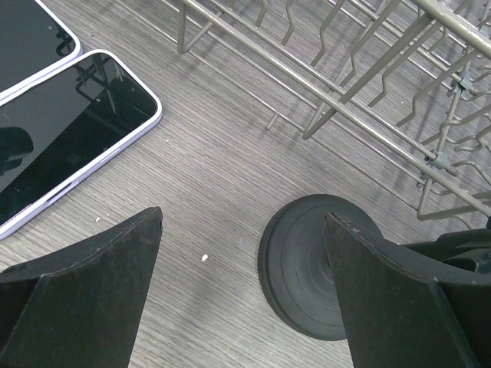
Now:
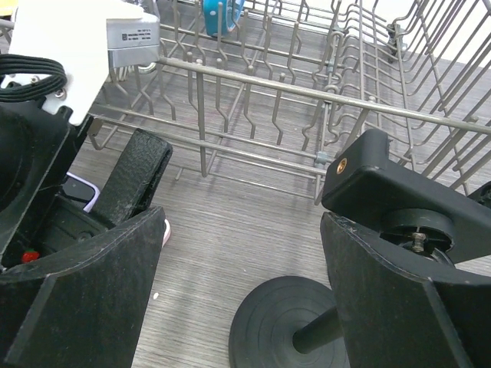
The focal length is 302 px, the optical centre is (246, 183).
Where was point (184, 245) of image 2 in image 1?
[247, 207]
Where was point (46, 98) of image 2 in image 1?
out of view
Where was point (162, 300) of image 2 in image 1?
[210, 265]
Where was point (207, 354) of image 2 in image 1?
[246, 339]
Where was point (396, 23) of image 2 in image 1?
out of view
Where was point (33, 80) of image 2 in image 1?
out of view
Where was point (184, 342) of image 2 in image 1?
[225, 319]
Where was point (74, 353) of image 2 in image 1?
on the gripper
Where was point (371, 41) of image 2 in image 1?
out of view
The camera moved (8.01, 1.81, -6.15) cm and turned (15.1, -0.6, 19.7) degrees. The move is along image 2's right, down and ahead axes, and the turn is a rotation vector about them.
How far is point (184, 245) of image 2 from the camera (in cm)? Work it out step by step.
Same point in image 1: (247, 207)
Lens distortion: small
Corrected for the turn = (247, 207) rotated by (-15.1, 0.6, -19.7) degrees = (273, 287)
Parallax in x = 273 - 184 = 89 px
Pixels from centre = 273 - 246 = 27 px
Depth = (focal length · move right - pixels from centre · move ahead) / parallax = (302 · 8.01 - 27 · (-6.15)) / 89 = (2419.02 - (-166.05)) / 89 = 2585.07 / 89 = 29.0 cm
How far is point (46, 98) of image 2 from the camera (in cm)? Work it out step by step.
Same point in image 1: out of view, so can't triangulate
Estimated depth ≈ 14.5 cm
